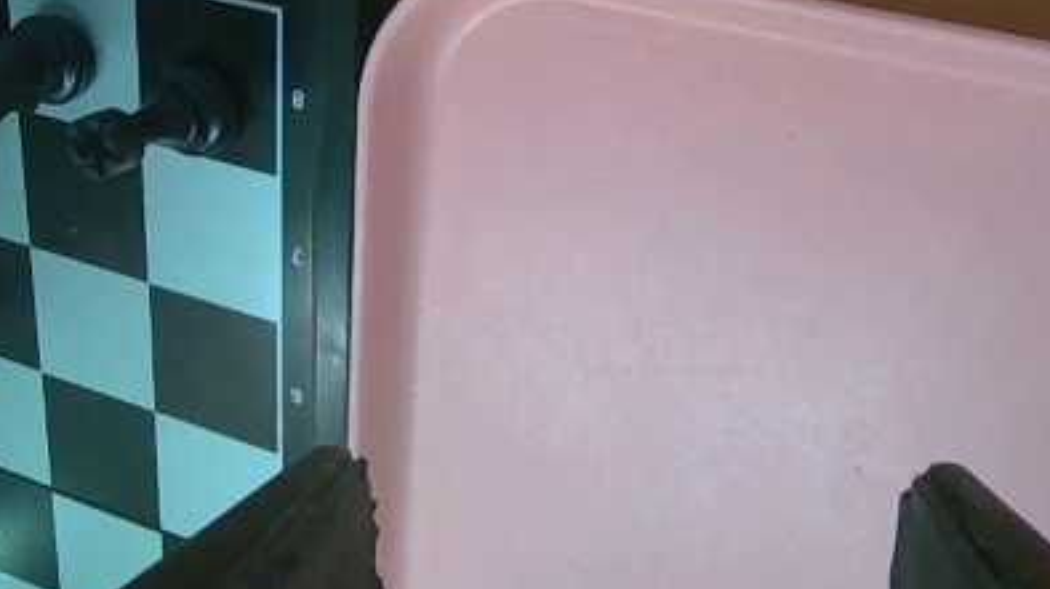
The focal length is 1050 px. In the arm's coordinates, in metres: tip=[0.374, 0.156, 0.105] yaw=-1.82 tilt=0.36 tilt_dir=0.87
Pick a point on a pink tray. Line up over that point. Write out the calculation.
Pink tray: pixel (723, 254)
Spot straight below the gripper: (821, 200)
Error right in the image ~ -0.016 m
Error up in the image ~ -0.012 m
Image right, in the arm's axes = (cos(yaw), sin(yaw)) = (cos(-1.82), sin(-1.82)) = (-0.247, -0.969)
Image up, in the arm's axes = (-sin(yaw), cos(yaw)) = (0.969, -0.247)
Move = error right * image right + error up * image up = -0.016 * (-0.247, -0.969) + (-0.012) * (0.969, -0.247) = (-0.008, 0.018) m
Goal = tip + move = (0.374, 0.156) + (-0.008, 0.018) = (0.366, 0.174) m
Distance to move = sqrt((-0.008)**2 + 0.018**2) = 0.01970 m
Lined up to begin with (within 0.02 m)? 0.01970 < 0.02, so yes
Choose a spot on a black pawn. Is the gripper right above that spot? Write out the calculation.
Black pawn: pixel (190, 118)
Spot straight below the gripper: (821, 200)
Error right in the image ~ -0.110 m
Error up in the image ~ 0.010 m
Image right, in the arm's axes = (cos(yaw), sin(yaw)) = (cos(-1.82), sin(-1.82)) = (-0.247, -0.969)
Image up, in the arm's axes = (-sin(yaw), cos(yaw)) = (0.969, -0.247)
Move = error right * image right + error up * image up = -0.110 * (-0.247, -0.969) + 0.010 * (0.969, -0.247) = (0.037, 0.104) m
Goal = tip + move = (0.374, 0.156) + (0.037, 0.104) = (0.411, 0.260) m
Distance to move = sqrt(0.037**2 + 0.104**2) = 0.110 m
Lined up (within 0.02 m)? 0.110 >= 0.02, so no
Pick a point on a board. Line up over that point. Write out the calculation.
Board: pixel (41, 374)
Spot straight below the gripper: (821, 200)
Error right in the image ~ -0.170 m
Error up in the image ~ -0.057 m
Image right, in the arm's axes = (cos(yaw), sin(yaw)) = (cos(-1.82), sin(-1.82)) = (-0.247, -0.969)
Image up, in the arm's axes = (-sin(yaw), cos(yaw)) = (0.969, -0.247)
Move = error right * image right + error up * image up = -0.170 * (-0.247, -0.969) + (-0.057) * (0.969, -0.247) = (-0.013, 0.179) m
Goal = tip + move = (0.374, 0.156) + (-0.013, 0.179) = (0.361, 0.335) m
Distance to move = sqrt((-0.013)**2 + 0.179**2) = 0.179 m
Lined up to begin with (within 0.02 m)? 0.179 >= 0.02, so no
